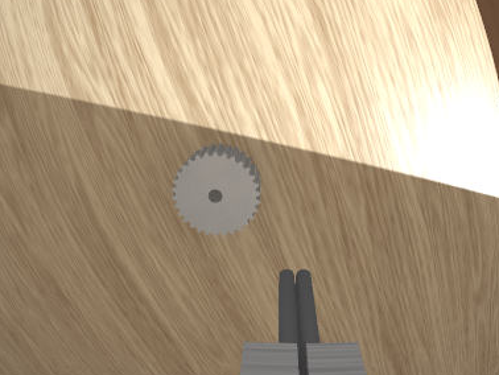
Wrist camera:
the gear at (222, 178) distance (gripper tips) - 0.054 meters
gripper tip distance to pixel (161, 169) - 0.085 meters
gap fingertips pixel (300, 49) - 0.104 meters
